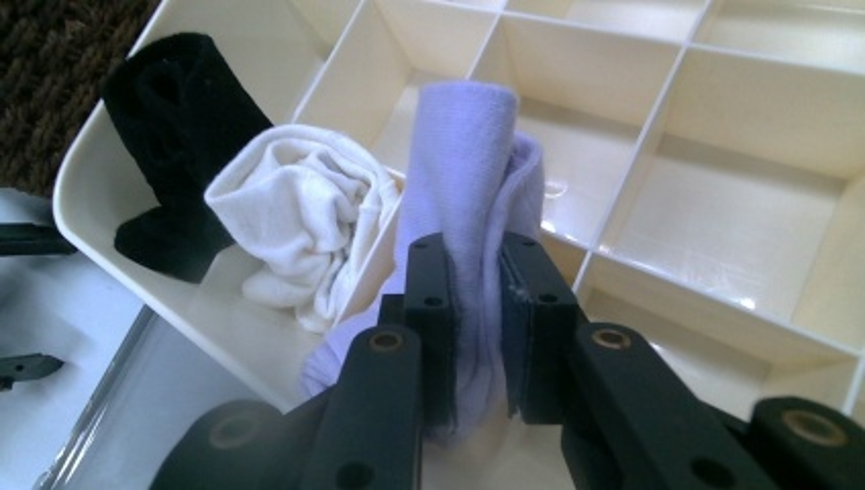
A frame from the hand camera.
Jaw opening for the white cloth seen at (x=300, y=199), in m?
about 0.052 meters
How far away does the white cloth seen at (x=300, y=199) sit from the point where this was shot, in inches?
about 5.6 inches
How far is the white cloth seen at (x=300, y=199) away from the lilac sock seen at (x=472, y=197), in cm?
about 7.2 centimeters
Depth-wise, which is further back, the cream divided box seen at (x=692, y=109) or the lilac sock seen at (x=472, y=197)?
the cream divided box
